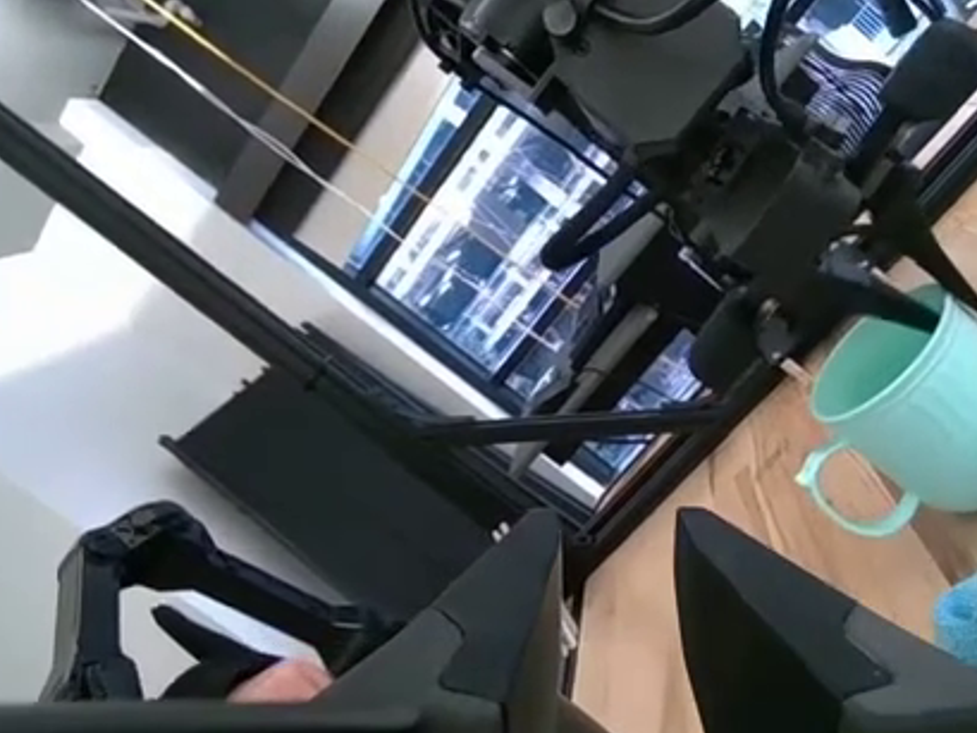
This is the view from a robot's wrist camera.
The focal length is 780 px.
[request] Which of the handle or the light turquoise mug would a wiper moving upward from the image's bottom border reach sooner?
(1) the handle (2) the light turquoise mug
[reply] 1
[request] After a vertical cut through the gripper's center, which piece, left or right, should I keep to hold on to the light turquoise mug?
(1) left (2) right
[reply] 2
[request] If the camera had to dodge the handle, which way should it dodge, left or right?
(1) right (2) left
[reply] 2
